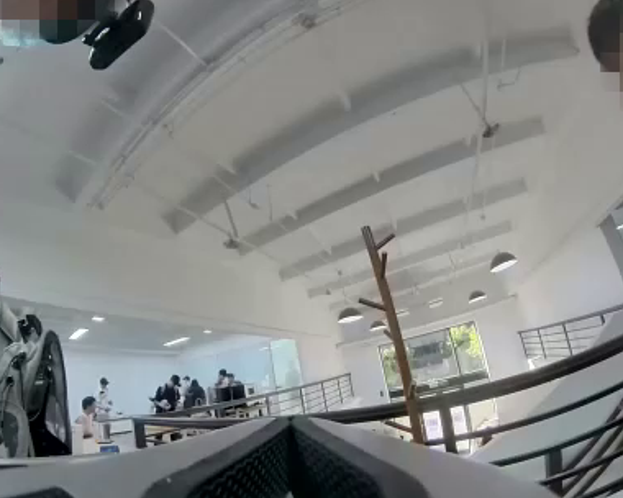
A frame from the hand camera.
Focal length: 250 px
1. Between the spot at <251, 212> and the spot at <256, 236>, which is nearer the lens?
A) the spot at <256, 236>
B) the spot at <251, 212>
B
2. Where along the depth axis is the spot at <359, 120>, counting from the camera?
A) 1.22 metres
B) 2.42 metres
B
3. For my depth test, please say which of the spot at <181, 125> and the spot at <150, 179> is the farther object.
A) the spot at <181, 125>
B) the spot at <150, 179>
B
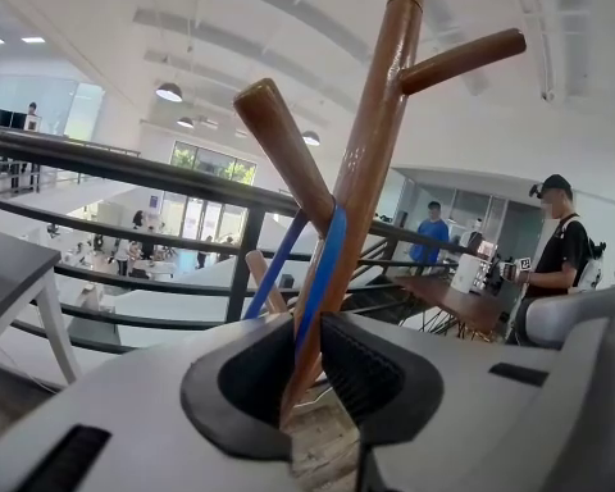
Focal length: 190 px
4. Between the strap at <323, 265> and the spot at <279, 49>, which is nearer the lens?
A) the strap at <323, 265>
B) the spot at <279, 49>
A
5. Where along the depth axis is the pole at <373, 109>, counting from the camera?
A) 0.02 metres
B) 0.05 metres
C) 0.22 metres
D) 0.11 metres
D
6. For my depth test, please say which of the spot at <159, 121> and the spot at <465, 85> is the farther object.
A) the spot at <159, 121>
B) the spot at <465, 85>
A
